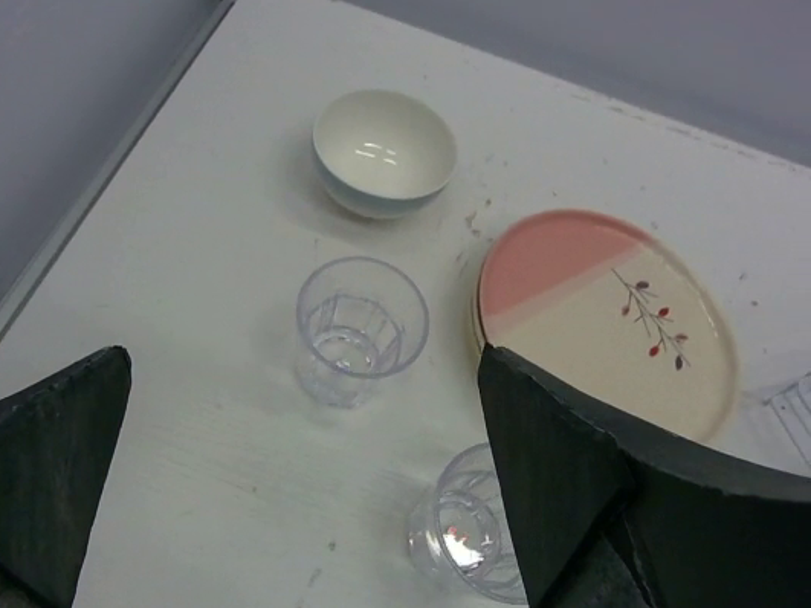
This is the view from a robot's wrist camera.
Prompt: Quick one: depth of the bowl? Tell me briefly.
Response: The depth is 50.3 cm.

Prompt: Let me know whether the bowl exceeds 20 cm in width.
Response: No

